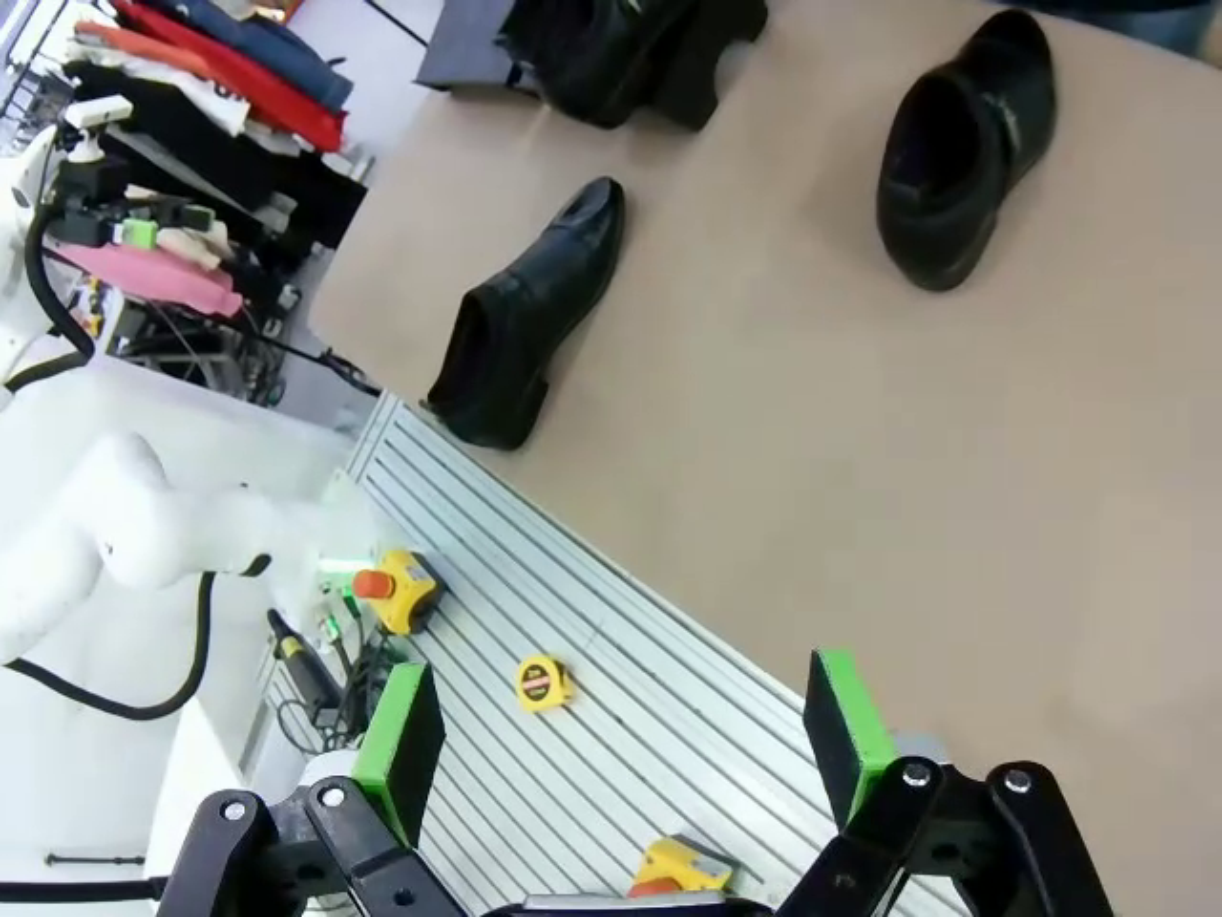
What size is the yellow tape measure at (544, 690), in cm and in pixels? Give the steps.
Real size: about 5.9 cm
Edge pixels: (537, 656), (549, 710)
Size in the image = sqrt((549 - 537)^2 + (710 - 656)^2) = 55 px
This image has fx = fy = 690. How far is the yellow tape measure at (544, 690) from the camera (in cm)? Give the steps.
Distance = focal length * real size / size in the image = 690 * 5.9 / 55 = 74.0 cm
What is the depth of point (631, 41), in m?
0.500
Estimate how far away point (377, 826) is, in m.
0.085
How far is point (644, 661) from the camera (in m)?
0.670
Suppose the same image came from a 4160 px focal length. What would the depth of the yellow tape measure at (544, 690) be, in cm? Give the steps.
Distance = focal length * real size / size in the image = 4160 * 5.9 / 55 = 446.3 cm
